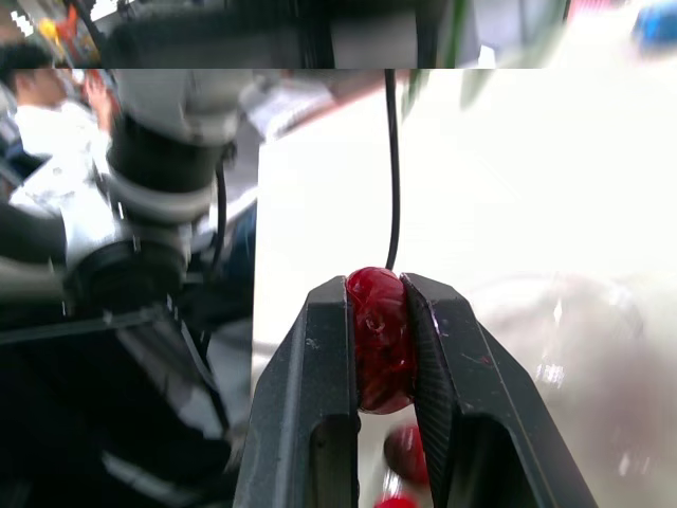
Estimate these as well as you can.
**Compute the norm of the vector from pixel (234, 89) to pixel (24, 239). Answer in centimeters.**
Around 13.9 cm, point to point.

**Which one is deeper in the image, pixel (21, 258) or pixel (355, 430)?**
I think pixel (21, 258).

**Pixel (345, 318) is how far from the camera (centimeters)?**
Somewhere near 7.2 cm.

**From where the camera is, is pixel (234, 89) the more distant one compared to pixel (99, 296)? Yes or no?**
No

